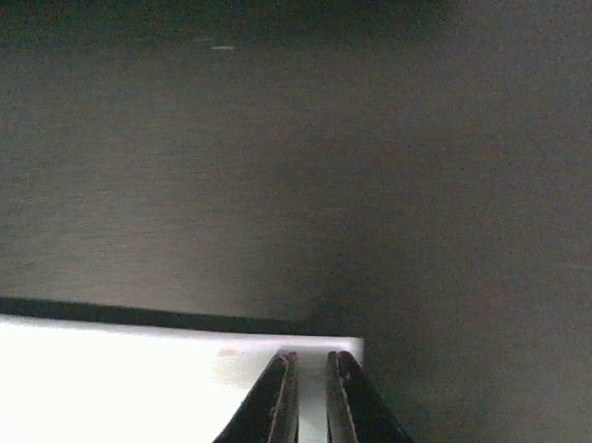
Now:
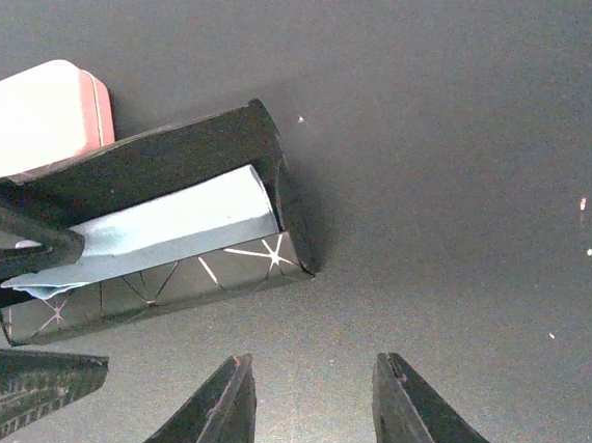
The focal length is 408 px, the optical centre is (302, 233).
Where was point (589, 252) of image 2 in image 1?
out of view
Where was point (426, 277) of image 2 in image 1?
out of view
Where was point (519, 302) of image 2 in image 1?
out of view
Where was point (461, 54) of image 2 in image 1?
out of view
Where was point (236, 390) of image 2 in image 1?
on the gripper
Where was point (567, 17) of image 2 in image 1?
out of view
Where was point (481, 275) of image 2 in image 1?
out of view
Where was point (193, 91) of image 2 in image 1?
out of view
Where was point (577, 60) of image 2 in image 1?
out of view
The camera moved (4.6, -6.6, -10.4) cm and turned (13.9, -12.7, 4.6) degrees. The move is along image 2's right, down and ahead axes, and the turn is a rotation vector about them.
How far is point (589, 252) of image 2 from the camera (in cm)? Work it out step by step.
In image 1: out of view, so can't triangulate
Depth ≈ 17.2 cm
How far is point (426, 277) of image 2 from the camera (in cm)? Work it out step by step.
In image 1: out of view, so can't triangulate
Depth ≈ 18.6 cm
